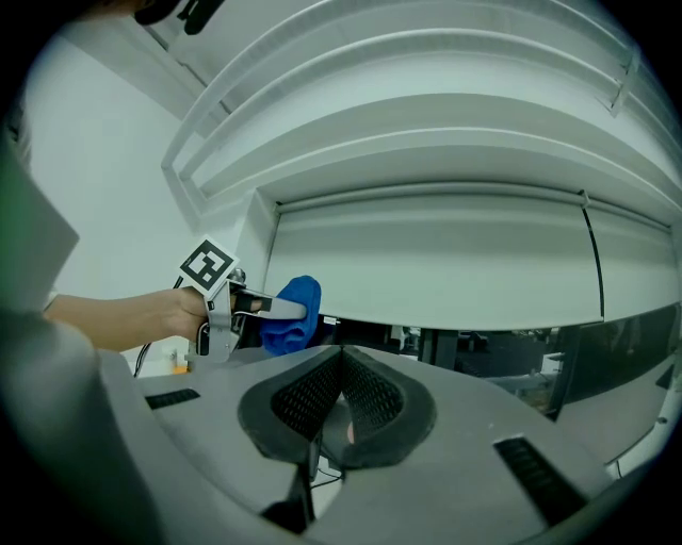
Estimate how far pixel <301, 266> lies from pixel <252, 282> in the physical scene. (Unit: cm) 30.8
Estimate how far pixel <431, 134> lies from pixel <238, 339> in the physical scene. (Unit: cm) 84.4
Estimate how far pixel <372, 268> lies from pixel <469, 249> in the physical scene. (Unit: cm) 40.3
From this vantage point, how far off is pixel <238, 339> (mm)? 187
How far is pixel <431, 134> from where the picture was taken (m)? 0.478
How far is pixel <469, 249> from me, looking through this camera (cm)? 53.8
